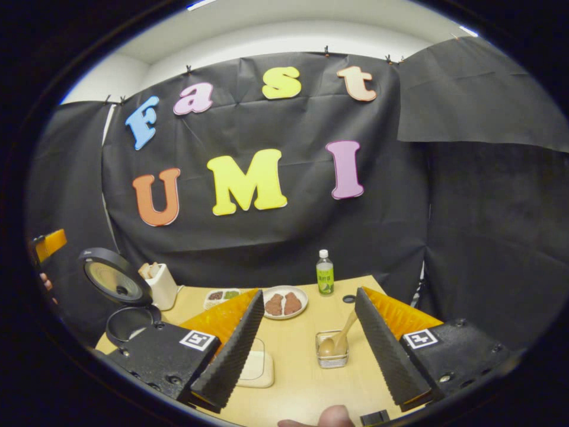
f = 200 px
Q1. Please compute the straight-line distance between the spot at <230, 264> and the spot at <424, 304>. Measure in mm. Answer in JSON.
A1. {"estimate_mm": 1170}

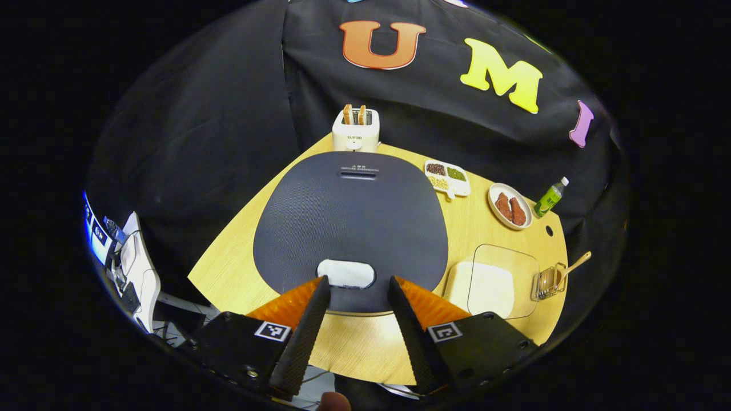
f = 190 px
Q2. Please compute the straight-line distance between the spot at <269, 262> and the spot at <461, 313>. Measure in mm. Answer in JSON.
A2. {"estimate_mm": 174}

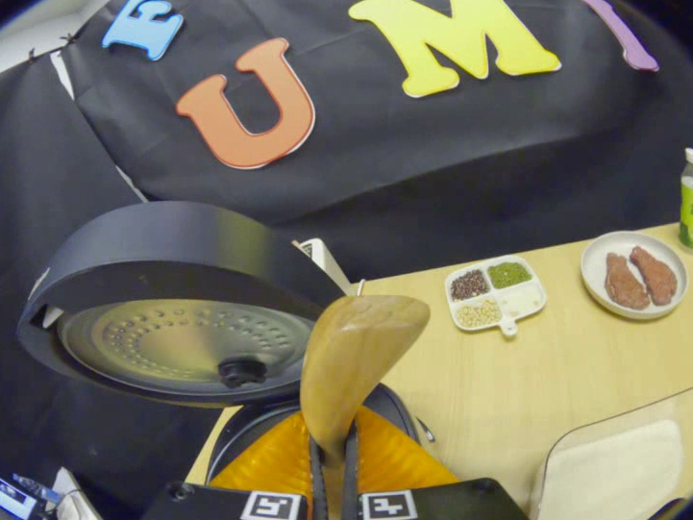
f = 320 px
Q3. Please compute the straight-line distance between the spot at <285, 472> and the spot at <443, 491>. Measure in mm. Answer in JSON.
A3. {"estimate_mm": 52}

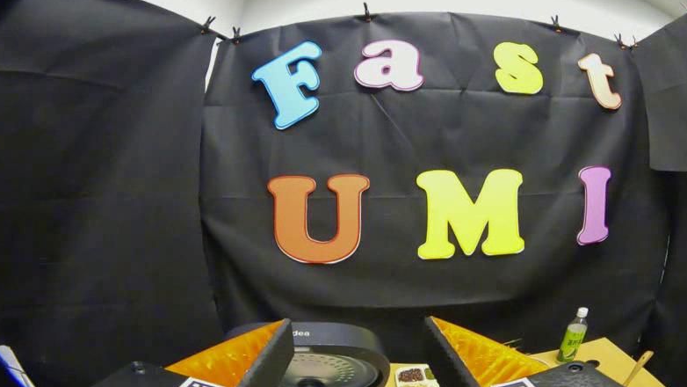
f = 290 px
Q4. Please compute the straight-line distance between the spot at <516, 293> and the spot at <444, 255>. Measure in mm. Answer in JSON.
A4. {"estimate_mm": 270}

